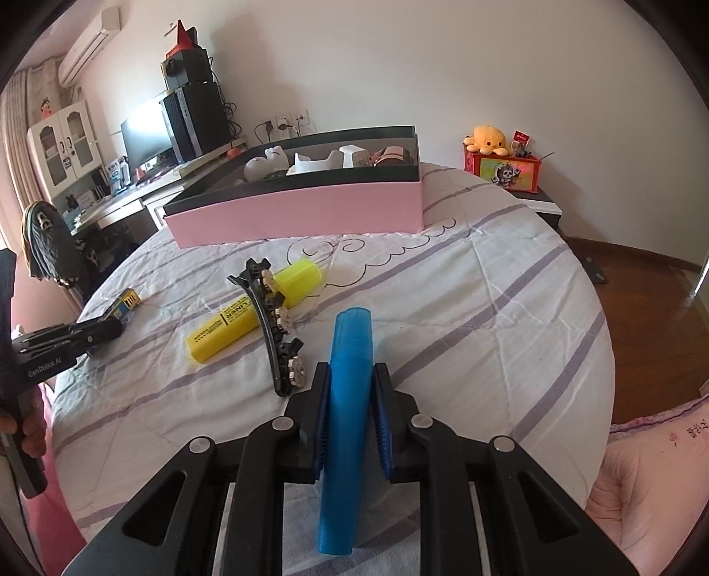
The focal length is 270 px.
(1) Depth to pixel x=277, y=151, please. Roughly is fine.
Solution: 36cm
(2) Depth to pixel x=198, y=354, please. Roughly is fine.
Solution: 15cm
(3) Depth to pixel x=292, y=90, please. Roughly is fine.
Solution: 100cm
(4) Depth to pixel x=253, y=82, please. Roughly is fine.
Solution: 97cm
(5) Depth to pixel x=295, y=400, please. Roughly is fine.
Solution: 10cm
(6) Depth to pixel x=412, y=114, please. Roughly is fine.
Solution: 101cm
